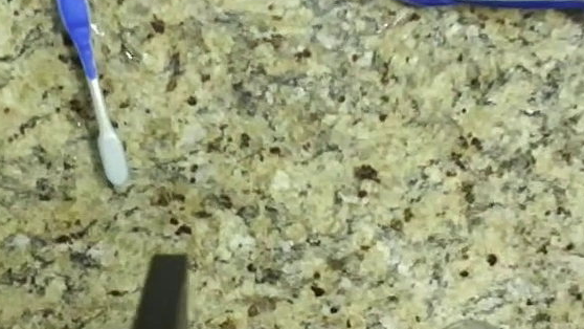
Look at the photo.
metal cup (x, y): No metal cup in view
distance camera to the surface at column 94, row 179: 361 millimeters
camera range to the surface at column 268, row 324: 411 millimeters
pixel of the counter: column 272, row 152
